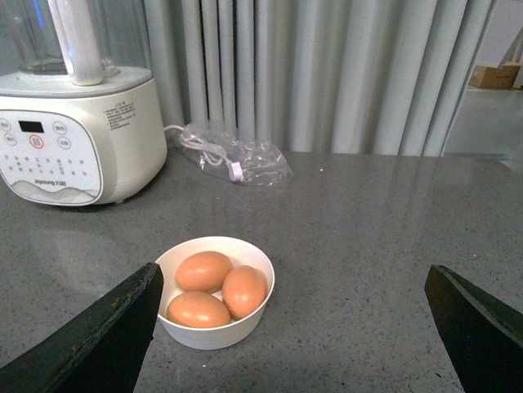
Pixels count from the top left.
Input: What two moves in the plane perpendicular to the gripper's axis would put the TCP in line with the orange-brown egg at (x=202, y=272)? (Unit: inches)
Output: Move the gripper 2.7 inches left and 6.0 inches down.
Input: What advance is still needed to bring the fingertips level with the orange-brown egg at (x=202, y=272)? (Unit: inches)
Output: The orange-brown egg at (x=202, y=272) is 6.5 inches ahead.
